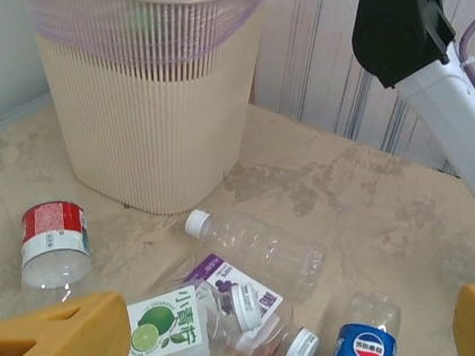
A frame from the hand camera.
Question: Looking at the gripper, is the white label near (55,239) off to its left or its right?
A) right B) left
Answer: B) left

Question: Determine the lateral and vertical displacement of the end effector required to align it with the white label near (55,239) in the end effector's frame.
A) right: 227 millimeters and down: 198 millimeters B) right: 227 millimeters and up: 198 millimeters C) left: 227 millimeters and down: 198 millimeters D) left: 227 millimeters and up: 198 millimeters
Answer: C) left: 227 millimeters and down: 198 millimeters

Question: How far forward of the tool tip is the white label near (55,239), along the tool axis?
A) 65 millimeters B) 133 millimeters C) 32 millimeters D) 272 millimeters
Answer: D) 272 millimeters

